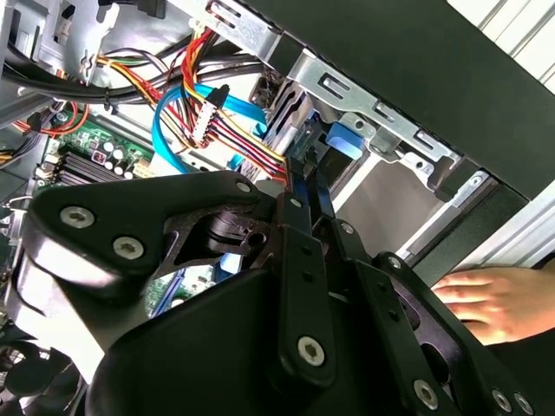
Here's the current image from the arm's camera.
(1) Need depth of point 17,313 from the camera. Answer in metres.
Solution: about 0.078 metres
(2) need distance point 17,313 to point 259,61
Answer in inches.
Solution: about 7.5 inches
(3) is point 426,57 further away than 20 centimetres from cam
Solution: no
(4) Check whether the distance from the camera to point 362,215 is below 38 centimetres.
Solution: yes
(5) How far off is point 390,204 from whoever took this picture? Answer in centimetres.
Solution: about 24.0 centimetres
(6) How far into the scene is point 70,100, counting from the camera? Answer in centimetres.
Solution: about 23.1 centimetres
